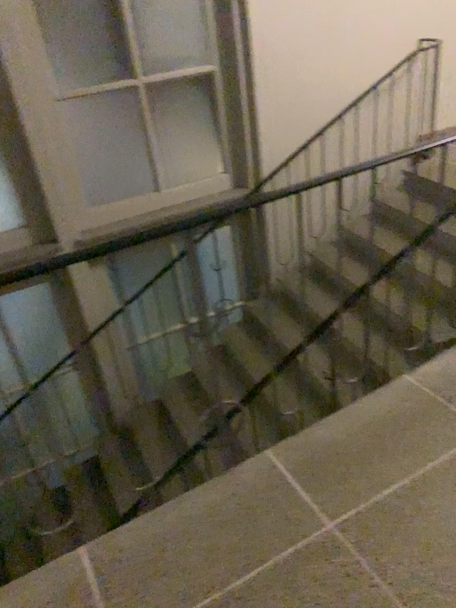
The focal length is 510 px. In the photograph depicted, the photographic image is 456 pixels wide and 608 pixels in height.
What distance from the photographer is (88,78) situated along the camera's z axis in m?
3.62

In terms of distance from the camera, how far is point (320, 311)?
3945 mm

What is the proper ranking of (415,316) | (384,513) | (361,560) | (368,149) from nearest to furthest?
(361,560) → (384,513) → (415,316) → (368,149)

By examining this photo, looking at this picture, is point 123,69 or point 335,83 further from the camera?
point 335,83

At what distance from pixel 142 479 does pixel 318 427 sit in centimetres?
234

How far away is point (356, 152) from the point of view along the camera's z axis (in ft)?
15.0

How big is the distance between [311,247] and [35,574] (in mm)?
3433

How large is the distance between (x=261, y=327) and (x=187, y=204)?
1209 mm

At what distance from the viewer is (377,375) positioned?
3.24 meters

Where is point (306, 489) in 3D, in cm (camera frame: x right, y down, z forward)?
(26, 62, 164)

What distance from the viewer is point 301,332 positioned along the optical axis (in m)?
3.88

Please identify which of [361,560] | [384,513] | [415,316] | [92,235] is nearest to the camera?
[361,560]

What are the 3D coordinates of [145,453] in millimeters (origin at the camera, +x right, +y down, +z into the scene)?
(-629, 1197, 3887)

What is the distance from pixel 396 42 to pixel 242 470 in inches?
160

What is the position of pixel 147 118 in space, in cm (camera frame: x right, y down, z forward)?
(-61, -138, 392)

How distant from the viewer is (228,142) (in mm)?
4207

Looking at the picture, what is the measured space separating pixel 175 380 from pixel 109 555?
108 inches

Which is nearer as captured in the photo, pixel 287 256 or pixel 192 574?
pixel 192 574

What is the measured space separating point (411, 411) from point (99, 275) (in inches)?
116

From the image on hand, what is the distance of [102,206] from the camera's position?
3.98 meters

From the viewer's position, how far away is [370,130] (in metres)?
4.58

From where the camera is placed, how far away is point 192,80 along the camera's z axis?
13.0 ft

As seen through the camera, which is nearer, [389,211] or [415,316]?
[415,316]
